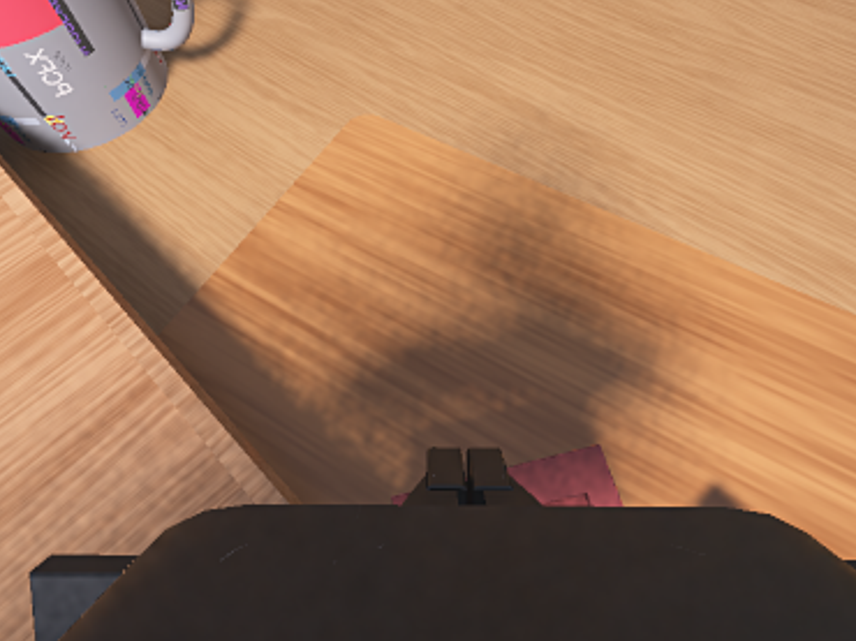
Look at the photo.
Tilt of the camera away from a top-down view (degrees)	28
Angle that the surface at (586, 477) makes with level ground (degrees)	0
